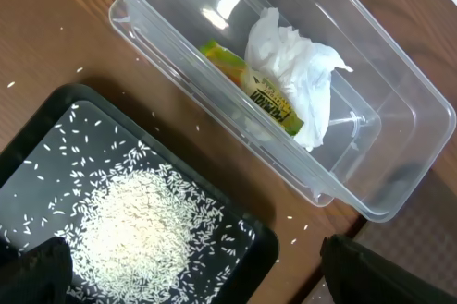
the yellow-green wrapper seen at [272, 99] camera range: 0.299 metres
